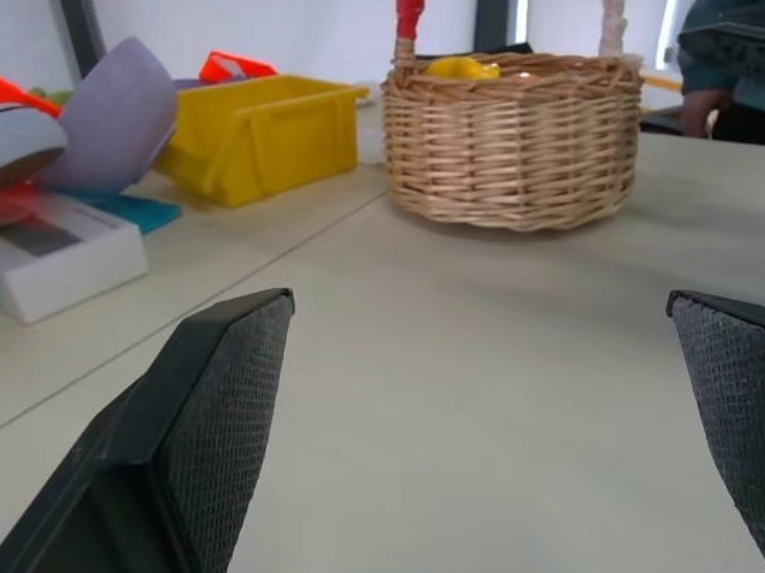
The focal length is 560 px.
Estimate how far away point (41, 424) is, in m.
0.235
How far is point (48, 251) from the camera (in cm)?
31.2
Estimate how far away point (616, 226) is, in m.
0.421
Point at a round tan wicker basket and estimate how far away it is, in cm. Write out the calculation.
Position in the image: (513, 141)
Opposite edges: (385, 79), (642, 79)
Size in the image = 642 - 385 = 257 px
Actual size ~ 17.7 cm
Depth = focal length * actual size / size in the image = 560 * 17.7 / 257 = 38.6 cm
